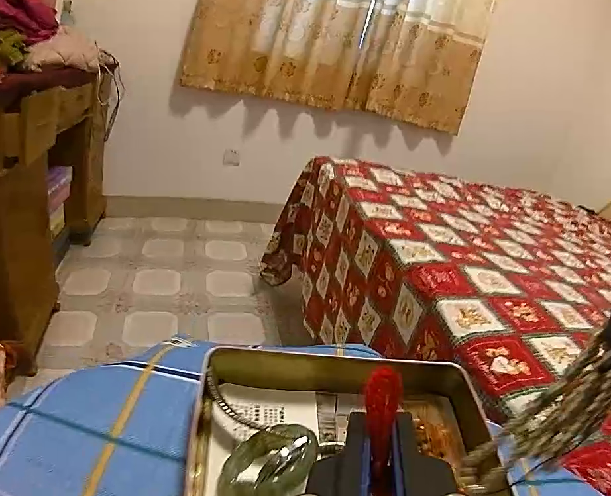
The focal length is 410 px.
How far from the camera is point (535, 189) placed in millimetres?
2428

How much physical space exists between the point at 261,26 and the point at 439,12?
89.5 cm

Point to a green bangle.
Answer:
[269, 463]

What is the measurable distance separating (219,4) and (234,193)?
3.238 ft

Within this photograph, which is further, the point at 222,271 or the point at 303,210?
the point at 222,271

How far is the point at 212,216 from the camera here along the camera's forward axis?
213.9 cm

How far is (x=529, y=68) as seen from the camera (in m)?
2.033

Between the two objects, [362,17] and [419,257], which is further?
[362,17]

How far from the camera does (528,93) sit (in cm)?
210.5

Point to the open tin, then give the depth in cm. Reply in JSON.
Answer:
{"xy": [213, 393], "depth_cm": 26.2}

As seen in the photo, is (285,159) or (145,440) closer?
(145,440)

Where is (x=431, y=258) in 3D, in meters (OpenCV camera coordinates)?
(0.208, 0.015, 0.655)

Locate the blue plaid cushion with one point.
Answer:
(40, 493)

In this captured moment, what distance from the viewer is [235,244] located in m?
1.919

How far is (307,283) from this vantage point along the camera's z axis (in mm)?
1165

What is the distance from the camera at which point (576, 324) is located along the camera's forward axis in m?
0.518

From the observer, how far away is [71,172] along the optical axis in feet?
4.554

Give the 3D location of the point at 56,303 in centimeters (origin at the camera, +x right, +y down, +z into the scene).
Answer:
(-89.5, 15.1, 125.0)

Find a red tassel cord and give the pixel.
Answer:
(383, 393)

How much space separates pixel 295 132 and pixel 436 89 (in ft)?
2.549

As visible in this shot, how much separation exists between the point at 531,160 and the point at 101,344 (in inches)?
100.04
